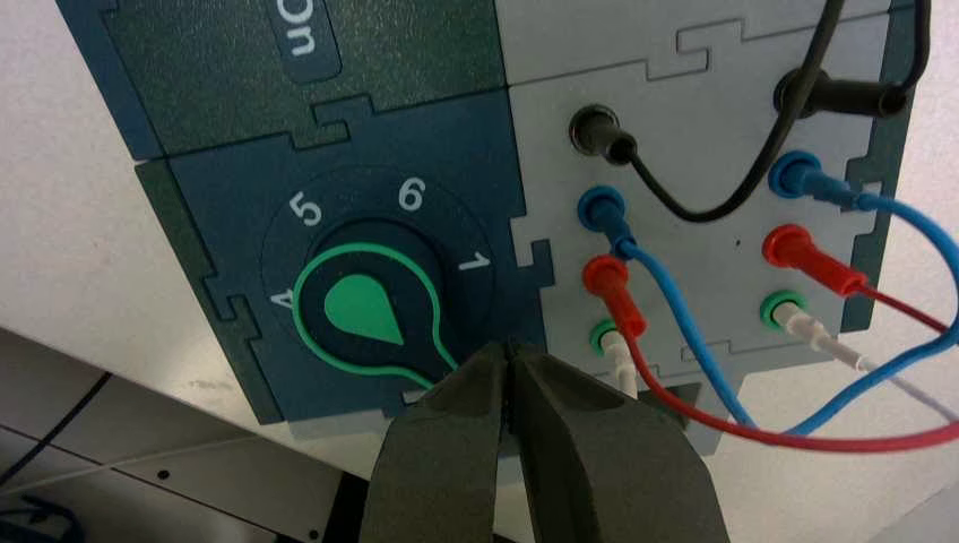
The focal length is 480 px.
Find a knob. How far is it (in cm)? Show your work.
Location: (360, 309)
Edges: (369, 219), (376, 375)
Apparent size = √((376 - 369)² + (375 - 219)²) = 156 px
Real size ≈ 4.6 cm
Distance from the camera = focal length × real size / apparent size = 480 × 4.6 / 156 = 14.2 cm
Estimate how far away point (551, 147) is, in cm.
13.6
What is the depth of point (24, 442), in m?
0.39
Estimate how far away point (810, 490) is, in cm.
31.7
